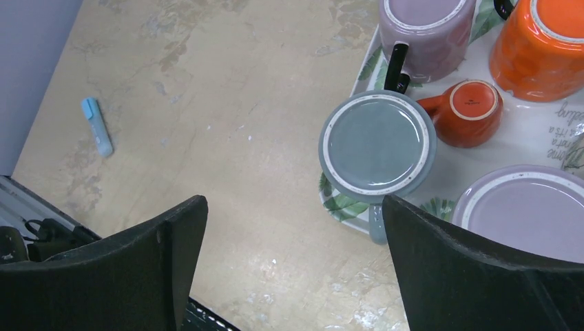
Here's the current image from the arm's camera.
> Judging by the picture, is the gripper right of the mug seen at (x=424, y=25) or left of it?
left
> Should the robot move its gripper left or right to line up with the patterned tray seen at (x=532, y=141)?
right
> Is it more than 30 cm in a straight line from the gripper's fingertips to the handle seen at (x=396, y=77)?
no
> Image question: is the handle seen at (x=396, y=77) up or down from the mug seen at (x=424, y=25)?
down
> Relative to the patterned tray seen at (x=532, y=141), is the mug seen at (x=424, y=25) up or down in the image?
up
